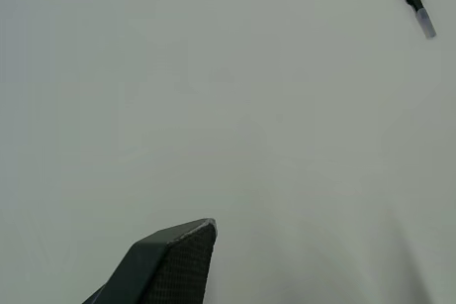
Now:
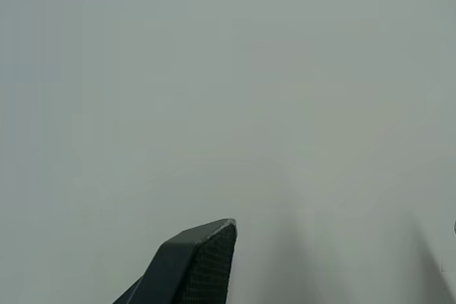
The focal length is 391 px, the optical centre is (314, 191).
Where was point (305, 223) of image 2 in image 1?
[390, 288]
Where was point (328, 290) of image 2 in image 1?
out of view
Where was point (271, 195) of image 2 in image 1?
[356, 260]
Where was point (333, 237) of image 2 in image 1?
[417, 303]
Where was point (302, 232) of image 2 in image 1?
[388, 297]
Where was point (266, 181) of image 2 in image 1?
[350, 245]
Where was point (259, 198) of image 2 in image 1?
[345, 263]
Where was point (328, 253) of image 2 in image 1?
out of view
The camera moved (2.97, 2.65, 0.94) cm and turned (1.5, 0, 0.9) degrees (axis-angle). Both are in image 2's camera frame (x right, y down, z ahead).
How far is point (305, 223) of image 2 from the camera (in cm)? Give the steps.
Same point in image 1: (390, 288)
Lens distortion: small
Without the rotation = (390, 288) rotated by (-1.5, 0, -0.9) degrees = (392, 298)
Shift in x = 392 - 305 = 87 px
Pixels from centre = 392 - 314 = 78 px
Depth = (focal length · move right - pixels from centre · move ahead) / shift = (391 · 2.97 - 78 · 0.94) / 87 = (1161.27 - 73.32) / 87 = 1087.95 / 87 = 12.5 cm
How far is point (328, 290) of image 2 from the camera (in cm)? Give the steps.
Same point in image 1: out of view, so can't triangulate
Depth ≈ 11.2 cm
